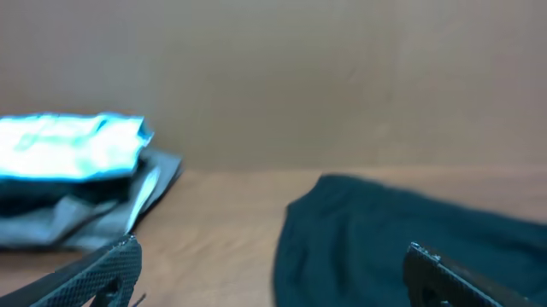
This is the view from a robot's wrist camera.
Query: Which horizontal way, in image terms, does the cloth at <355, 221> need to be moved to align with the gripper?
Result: Left
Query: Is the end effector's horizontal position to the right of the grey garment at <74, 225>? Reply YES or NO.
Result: YES
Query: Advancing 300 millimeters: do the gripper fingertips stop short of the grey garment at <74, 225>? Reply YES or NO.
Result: NO
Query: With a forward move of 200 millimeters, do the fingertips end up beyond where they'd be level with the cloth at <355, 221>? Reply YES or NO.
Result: NO
